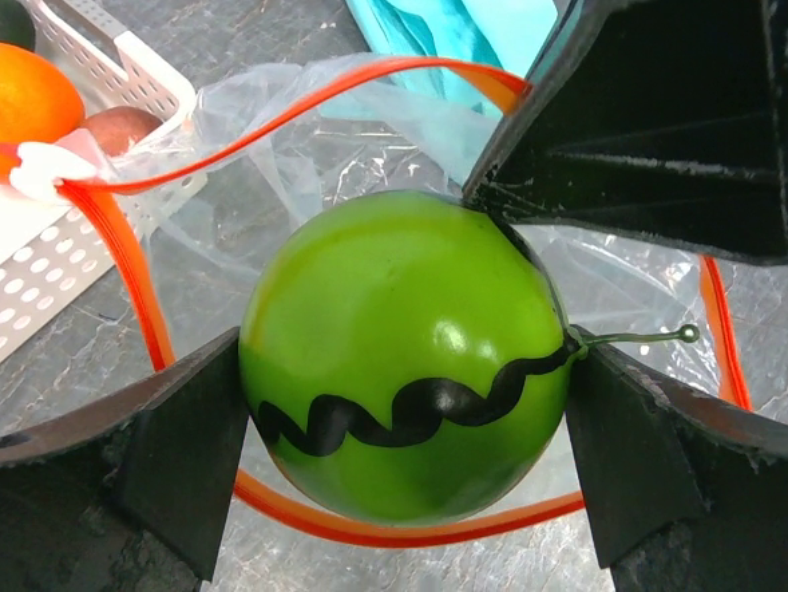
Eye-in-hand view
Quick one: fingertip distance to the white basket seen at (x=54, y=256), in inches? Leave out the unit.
8.6
